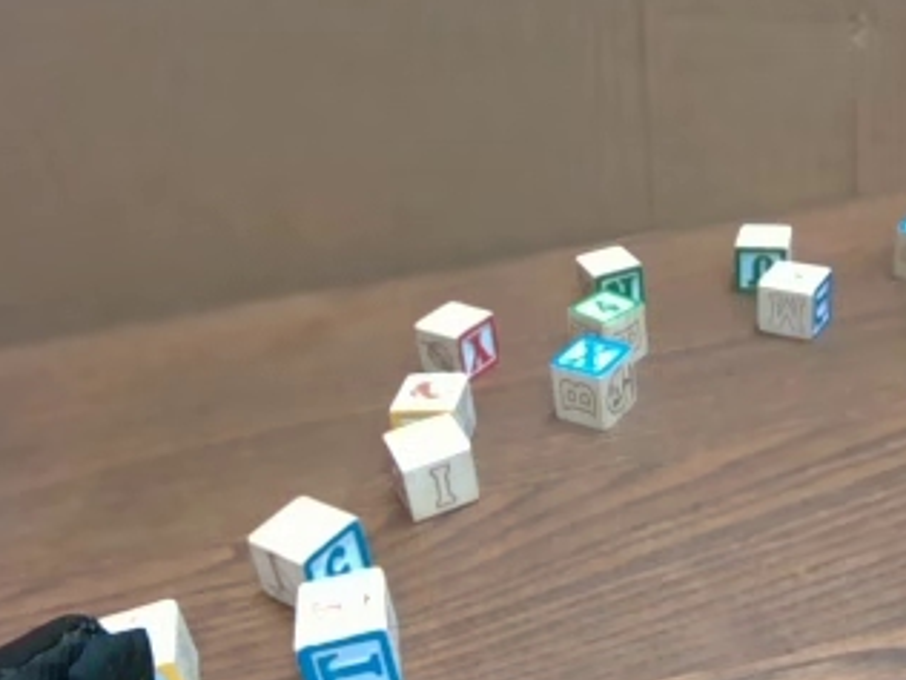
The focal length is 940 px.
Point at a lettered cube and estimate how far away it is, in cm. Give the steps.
Position in the image: (351, 672)
Edge pixels: (297, 650), (398, 627)
Apparent size = sqrt((398 - 297)^2 + (650 - 627)^2) = 104 px
True size ≈ 3.3 cm
Distance = focal length * true size / apparent size = 940 * 3.3 / 104 = 29.8 cm
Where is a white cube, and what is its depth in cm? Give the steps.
Position in the image: (434, 457)
Edge pixels: (420, 424), (448, 508)
Apparent size = sqrt((448 - 420)^2 + (508 - 424)^2) = 89 px
True size ≈ 3.7 cm
Distance = focal length * true size / apparent size = 940 * 3.7 / 89 = 39.1 cm
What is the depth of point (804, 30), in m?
0.61
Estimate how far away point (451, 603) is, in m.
0.35
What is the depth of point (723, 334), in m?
0.51
